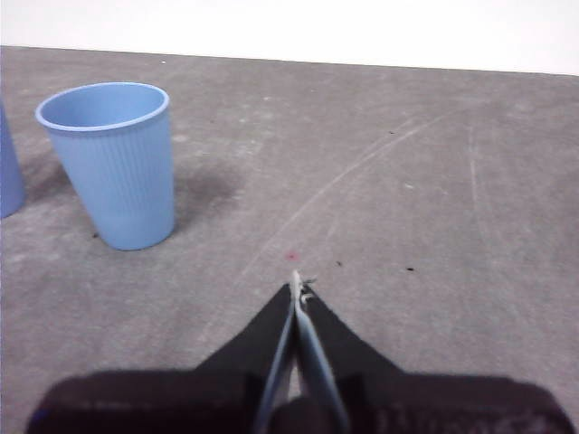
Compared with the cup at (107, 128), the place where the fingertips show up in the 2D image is lower.
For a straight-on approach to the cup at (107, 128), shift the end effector 0.112 metres left and 0.032 metres up.
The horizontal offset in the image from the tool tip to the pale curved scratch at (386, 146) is 0.103 metres right.
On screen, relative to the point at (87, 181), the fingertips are lower.
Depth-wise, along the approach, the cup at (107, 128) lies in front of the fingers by 0.131 metres.
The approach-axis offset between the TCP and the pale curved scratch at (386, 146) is 0.342 metres.
